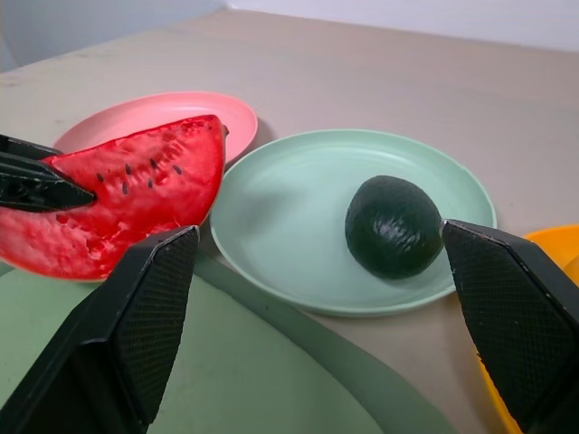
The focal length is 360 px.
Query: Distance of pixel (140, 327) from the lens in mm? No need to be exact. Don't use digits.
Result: sixty-five millimetres
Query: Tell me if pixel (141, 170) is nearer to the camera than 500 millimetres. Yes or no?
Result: yes
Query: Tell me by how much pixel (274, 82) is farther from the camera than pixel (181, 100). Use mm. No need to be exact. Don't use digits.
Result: sixty-three millimetres
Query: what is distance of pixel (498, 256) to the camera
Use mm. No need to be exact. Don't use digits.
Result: seventy-five millimetres
